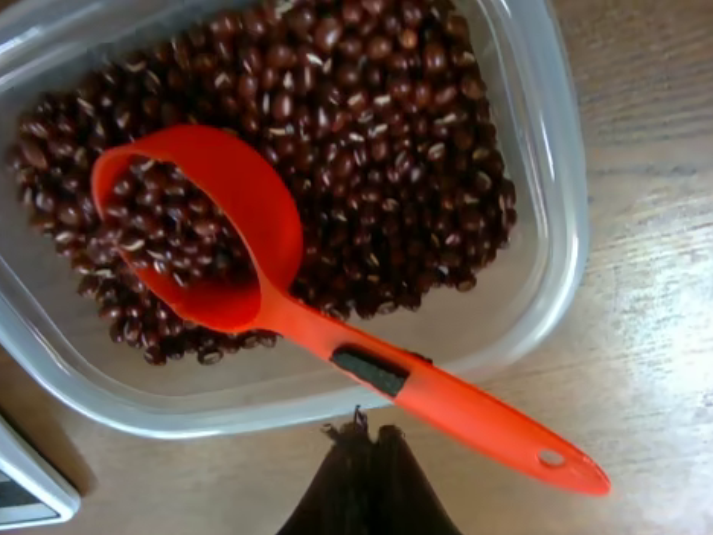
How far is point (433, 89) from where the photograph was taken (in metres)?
0.128

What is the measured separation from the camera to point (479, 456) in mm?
247

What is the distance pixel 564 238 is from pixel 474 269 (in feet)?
0.123

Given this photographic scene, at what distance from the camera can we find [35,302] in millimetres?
147

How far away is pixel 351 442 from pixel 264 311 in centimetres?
5.6

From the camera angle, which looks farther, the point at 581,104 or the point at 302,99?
the point at 581,104

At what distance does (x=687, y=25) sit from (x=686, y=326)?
0.115m

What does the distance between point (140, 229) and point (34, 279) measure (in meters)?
0.035

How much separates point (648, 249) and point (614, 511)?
15.6cm

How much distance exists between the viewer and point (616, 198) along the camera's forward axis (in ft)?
0.575

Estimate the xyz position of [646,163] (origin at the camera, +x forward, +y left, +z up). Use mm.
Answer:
(168, -101, 36)

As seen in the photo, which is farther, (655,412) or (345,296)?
(655,412)

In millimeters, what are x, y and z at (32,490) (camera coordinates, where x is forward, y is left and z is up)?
(279, 180, -124)

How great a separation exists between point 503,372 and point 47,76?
0.642 feet

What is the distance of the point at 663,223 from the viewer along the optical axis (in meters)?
0.177

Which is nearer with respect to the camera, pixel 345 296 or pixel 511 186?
pixel 511 186

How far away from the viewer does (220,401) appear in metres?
0.152

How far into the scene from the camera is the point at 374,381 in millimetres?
123

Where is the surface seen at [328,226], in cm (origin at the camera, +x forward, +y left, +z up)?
(15.1, 0.8, 1.2)

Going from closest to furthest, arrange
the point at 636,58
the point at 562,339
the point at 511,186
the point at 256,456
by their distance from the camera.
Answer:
1. the point at 511,186
2. the point at 636,58
3. the point at 562,339
4. the point at 256,456

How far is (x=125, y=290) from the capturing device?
0.161 m

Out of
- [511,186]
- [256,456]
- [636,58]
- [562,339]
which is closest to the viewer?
[511,186]

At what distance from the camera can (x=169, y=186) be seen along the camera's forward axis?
140 mm
